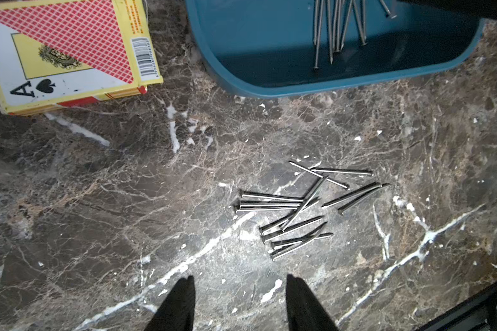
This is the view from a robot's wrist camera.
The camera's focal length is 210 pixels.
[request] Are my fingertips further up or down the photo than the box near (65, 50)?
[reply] Down
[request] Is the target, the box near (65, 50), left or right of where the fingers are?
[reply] Left
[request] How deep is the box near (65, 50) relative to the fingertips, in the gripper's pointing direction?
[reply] 10.8 centimeters
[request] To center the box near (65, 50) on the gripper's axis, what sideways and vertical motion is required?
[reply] Left by 12.5 centimeters; up by 8.8 centimeters
